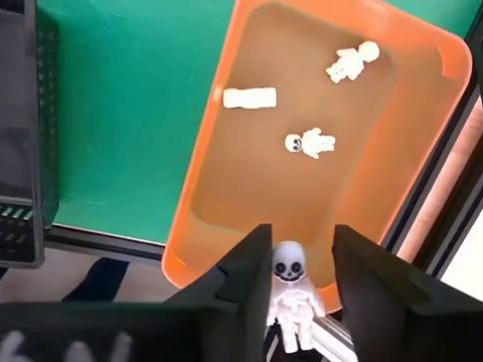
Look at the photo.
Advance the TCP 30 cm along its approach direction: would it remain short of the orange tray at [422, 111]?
No
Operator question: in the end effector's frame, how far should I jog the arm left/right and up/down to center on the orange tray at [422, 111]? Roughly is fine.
8 cm right; 3 cm up
